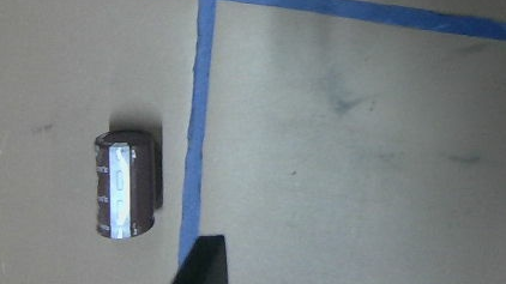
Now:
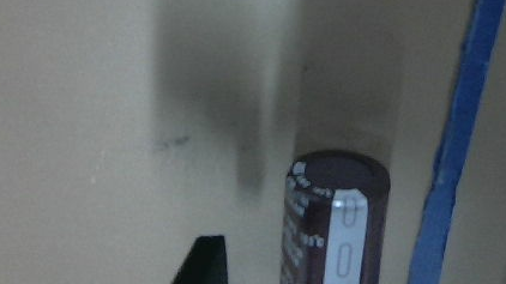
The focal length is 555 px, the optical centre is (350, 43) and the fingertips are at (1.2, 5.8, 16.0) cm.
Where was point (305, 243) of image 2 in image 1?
[99, 171]
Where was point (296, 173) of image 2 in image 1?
[99, 137]
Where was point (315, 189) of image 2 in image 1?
[104, 143]
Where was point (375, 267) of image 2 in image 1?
[143, 188]
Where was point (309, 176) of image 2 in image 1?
[105, 138]
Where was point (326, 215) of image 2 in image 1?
[107, 154]
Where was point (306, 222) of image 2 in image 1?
[99, 160]
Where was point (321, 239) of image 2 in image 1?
[106, 168]
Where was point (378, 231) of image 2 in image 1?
[145, 168]
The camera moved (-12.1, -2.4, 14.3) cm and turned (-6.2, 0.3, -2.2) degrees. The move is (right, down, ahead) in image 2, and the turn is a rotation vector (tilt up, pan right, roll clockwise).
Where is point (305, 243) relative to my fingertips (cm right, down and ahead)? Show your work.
In image 1: (99, 171)
Lens distortion: small
Corrected for the turn = (99, 171) rotated by (6.2, -0.3, 2.2) degrees = (96, 100)
Shift in x = 96 - 305 = -209 px
Pixels from centre = 96 - 350 = -254 px
Depth = (focal length * move right - pixels from centre * move ahead) / shift = (555 * (-12.1) - (-254) * 14.3) / (-209) = (-6715.5 - (-3632.2)) / (-209) = -3083.3 / (-209) = 14.8 cm
Right of the camera = (x - centre x) * depth / focal length = (305 - 350) * 14.8 / 555 = -1.2 cm
Down from the camera = (y - centre y) * depth / focal length = (243 - 43) * 14.8 / 555 = 5.3 cm
Offset = (right, down, depth) - fingertips = (-1.2, 5.3, 14.8) - (1.2, 5.8, 16.0) = (-2.4, -0.5, -1.2) cm
Would the fingertips close on that exact spot? maybe
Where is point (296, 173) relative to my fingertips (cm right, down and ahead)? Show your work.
In image 1: (99, 137)
Lens distortion: small
Corrected for the turn = (99, 137) rotated by (6.2, -0.3, 2.2) degrees = (96, 67)
Shift in x = 96 - 296 = -200 px
Pixels from centre = 96 - 350 = -254 px
Depth = (focal length * move right - pixels from centre * move ahead) / shift = (555 * (-12.1) - (-254) * 14.3) / (-200) = (-6715.5 - (-3632.2)) / (-200) = -3083.3 / (-200) = 15.4 cm
Right of the camera = (x - centre x) * depth / focal length = (296 - 350) * 15.4 / 555 = -1.5 cm
Down from the camera = (y - centre y) * depth / focal length = (173 - 43) * 15.4 / 555 = 3.6 cm
Offset = (right, down, depth) - fingertips = (-1.5, 3.6, 15.4) - (1.2, 5.8, 16.0) = (-2.7, -2.2, -0.6) cm
Would the fingertips close on that exact spot? no
